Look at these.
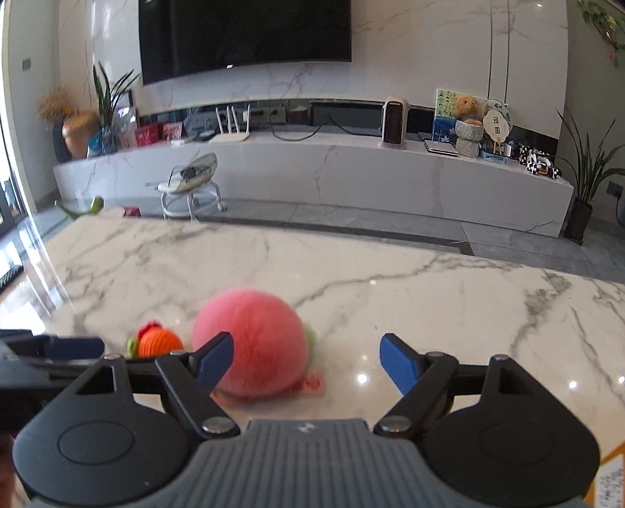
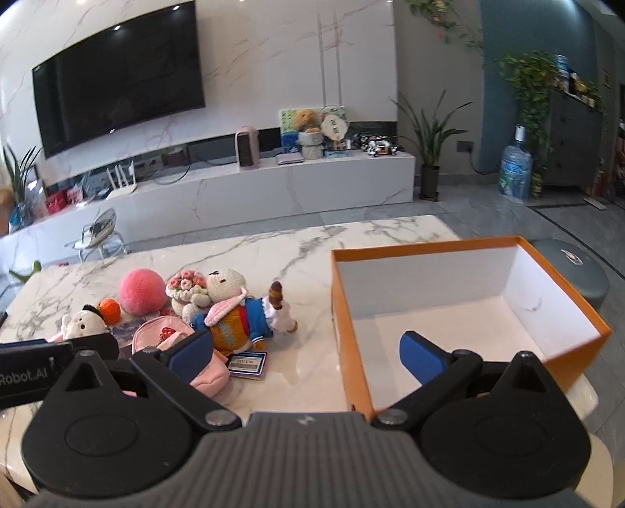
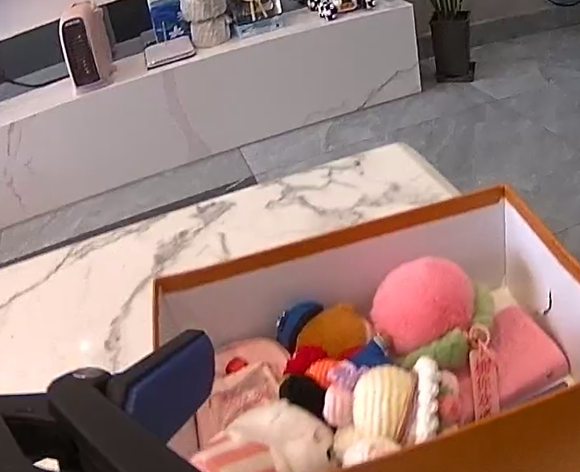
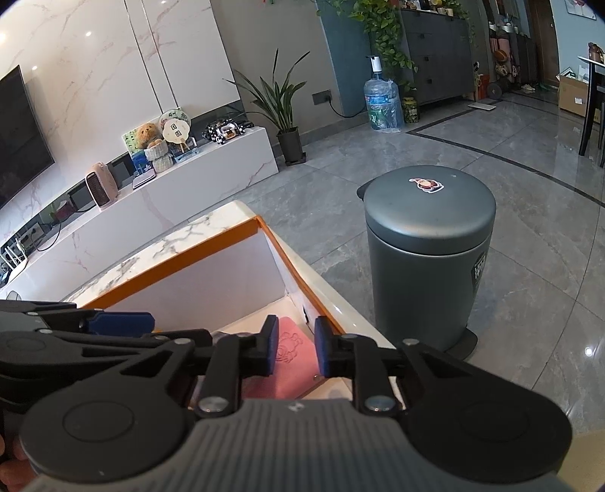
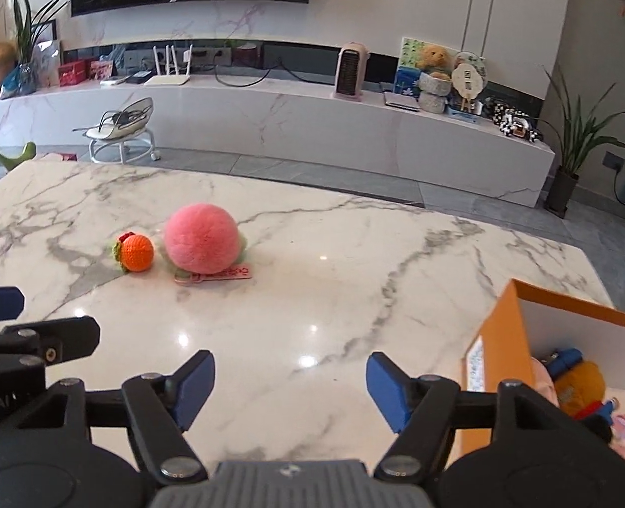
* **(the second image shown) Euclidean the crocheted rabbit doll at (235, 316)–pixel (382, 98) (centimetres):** 179.8
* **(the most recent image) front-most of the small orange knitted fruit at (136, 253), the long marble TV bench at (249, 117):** small orange knitted fruit
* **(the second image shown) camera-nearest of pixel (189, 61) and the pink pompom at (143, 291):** pink pompom at (143, 291)
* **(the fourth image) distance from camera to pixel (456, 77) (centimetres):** 200.0
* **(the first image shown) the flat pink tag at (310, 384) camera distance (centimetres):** 22.2
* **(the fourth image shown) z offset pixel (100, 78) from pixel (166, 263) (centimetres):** 81.9
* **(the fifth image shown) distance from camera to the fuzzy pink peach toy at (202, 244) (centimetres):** 37.1
